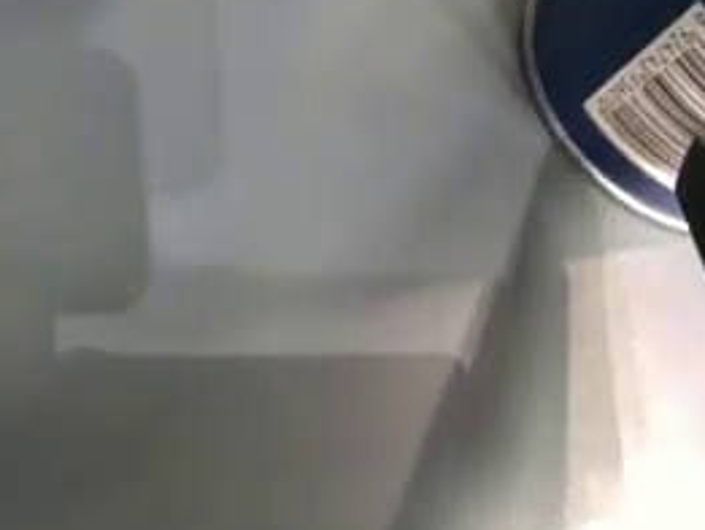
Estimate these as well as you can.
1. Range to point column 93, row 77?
5.8 inches
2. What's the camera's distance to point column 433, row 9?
6.3 inches
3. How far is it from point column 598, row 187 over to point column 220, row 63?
2.7 inches
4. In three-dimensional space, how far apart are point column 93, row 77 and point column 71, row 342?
1.8 inches
